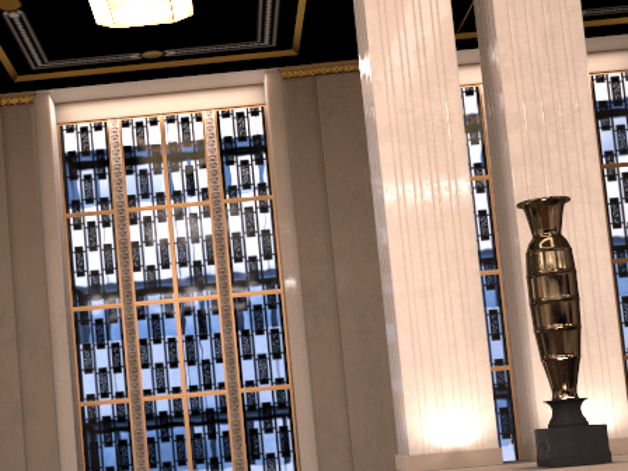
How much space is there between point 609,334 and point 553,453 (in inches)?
75.4

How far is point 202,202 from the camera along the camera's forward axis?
57.2ft

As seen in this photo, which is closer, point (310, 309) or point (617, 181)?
point (310, 309)

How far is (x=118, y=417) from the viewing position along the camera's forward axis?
1688cm

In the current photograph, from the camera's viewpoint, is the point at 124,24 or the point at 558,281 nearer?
the point at 558,281

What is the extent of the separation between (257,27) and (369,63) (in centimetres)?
581

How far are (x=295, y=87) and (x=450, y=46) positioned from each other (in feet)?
23.0

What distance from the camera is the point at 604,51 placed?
713 inches

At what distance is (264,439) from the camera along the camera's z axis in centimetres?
1696

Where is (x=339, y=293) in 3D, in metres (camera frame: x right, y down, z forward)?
(0.34, 0.79, 16.70)

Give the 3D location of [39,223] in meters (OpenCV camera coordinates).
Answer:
(-3.74, -0.17, 16.66)

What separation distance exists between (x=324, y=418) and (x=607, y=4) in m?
6.47

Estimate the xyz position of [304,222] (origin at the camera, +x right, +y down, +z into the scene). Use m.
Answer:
(-0.13, -0.17, 16.87)

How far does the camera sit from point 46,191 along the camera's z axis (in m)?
16.8

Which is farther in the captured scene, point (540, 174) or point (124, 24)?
point (124, 24)

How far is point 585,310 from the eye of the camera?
10.0 metres

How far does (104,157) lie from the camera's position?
17494mm

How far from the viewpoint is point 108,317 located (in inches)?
674

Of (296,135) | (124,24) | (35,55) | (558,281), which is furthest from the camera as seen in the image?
(296,135)

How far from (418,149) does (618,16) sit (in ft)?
26.2

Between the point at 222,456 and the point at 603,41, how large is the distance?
7.72 meters

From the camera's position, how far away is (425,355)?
9892 mm

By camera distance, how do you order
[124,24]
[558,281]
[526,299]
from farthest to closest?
[124,24]
[526,299]
[558,281]
